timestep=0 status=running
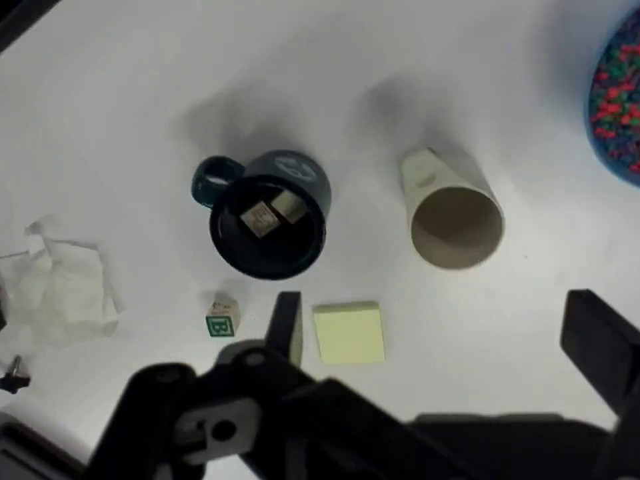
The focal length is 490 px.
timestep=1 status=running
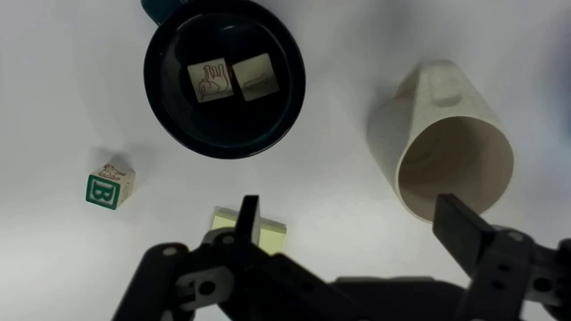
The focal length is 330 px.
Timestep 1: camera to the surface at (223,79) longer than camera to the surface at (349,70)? no
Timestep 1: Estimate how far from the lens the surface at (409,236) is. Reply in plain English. From where the picture was taken, the surface at (409,236) is about 357 mm away.
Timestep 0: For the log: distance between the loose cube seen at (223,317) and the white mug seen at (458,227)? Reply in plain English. The Euclidean distance from the loose cube seen at (223,317) to the white mug seen at (458,227) measures 280 mm.
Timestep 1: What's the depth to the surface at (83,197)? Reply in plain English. Relative to the camera, the surface at (83,197) sits at a depth of 352 mm.
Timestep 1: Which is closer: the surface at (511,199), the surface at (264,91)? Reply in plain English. Measured from the camera, the closer of the surface at (511,199) and the surface at (264,91) is the surface at (264,91).
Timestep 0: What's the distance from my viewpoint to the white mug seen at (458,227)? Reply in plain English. In camera coordinates, the white mug seen at (458,227) has a depth of 465 mm.
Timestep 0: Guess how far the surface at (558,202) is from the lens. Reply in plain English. The distance between the camera and the surface at (558,202) comes out to 488 mm.
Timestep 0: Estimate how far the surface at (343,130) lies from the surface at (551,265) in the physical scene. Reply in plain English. Straight-line distance, the surface at (551,265) to the surface at (343,130): 269 mm.
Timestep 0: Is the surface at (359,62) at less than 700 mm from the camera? yes
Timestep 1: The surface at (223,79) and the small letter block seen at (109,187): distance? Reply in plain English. In the real scene, the surface at (223,79) and the small letter block seen at (109,187) are separated by 157 mm, point to point.
